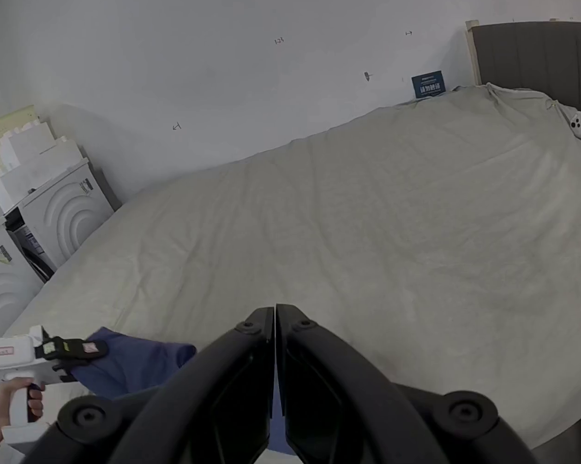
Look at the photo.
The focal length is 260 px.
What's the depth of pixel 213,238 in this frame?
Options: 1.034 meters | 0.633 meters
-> 0.633 meters
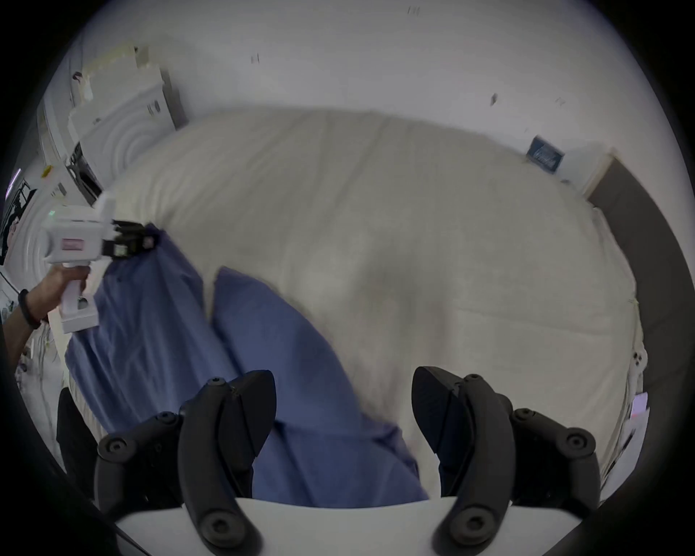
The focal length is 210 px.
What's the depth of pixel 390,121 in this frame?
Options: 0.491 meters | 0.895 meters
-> 0.491 meters
